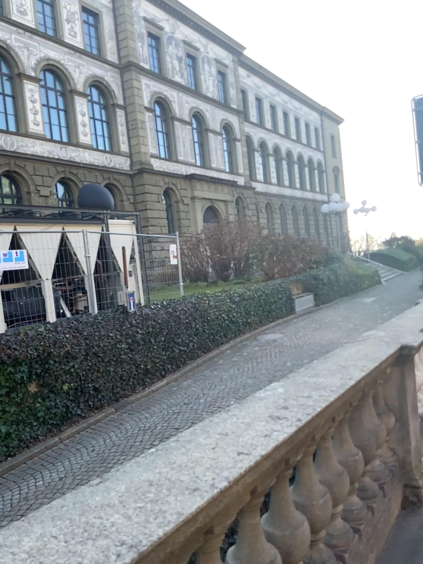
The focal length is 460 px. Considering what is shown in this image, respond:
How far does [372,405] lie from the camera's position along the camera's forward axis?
272cm

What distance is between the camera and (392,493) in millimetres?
2762

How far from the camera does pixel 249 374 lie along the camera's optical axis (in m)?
2.25

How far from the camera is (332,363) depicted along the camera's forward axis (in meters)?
2.34

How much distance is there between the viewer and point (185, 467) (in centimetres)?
118

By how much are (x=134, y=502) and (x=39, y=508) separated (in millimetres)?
204

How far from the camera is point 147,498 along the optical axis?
40.6 inches

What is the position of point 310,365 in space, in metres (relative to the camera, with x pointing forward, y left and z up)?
(2.33, -0.50, -0.45)

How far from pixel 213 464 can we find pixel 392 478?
7.48 ft

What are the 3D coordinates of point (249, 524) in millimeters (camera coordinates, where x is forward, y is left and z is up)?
(1550, -129, -832)

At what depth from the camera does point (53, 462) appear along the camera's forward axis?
4.19 feet

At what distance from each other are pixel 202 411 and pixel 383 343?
156cm

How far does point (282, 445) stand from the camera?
1376 mm

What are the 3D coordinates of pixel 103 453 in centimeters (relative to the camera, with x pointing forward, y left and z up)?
(131, 30, -50)

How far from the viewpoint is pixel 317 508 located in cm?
192
